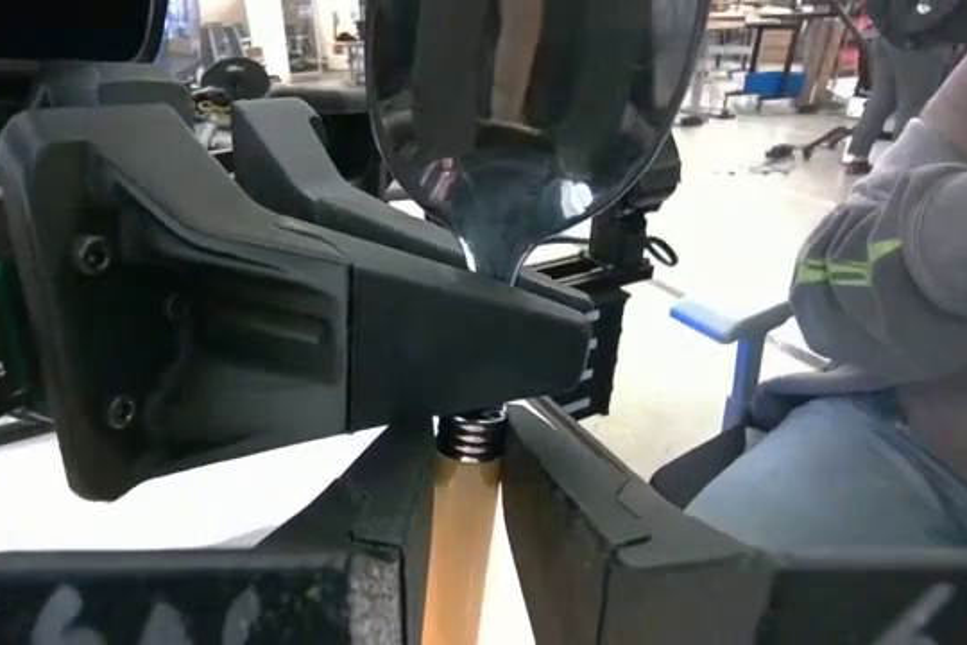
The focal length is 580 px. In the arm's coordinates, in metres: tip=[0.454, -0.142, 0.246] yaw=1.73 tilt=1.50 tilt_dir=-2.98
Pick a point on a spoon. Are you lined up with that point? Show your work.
Spoon: pixel (525, 108)
Where the gripper would land if it went straight down: (467, 429)
Offset right in the image ≈ 0.010 m
Offset up in the image ≈ 0.004 m
Image right, in the arm's axes = (cos(yaw), sin(yaw)) = (cos(1.73), sin(1.73)) = (-0.159, 0.987)
Image up, in the arm's axes = (-sin(yaw), cos(yaw)) = (-0.987, -0.159)
Move = offset right × image right + offset up × image up = 0.010 × (-0.159, 0.987) + 0.004 × (-0.987, -0.159) = (-0.006, 0.009) m
Goal = tip + move = (0.454, -0.142) + (-0.006, 0.009) = (0.448, -0.133) m
Distance to move = √((-0.006)² + 0.009²) = 0.011 m
Lined up (within 0.02 m)? 0.011 < 0.02, so yes
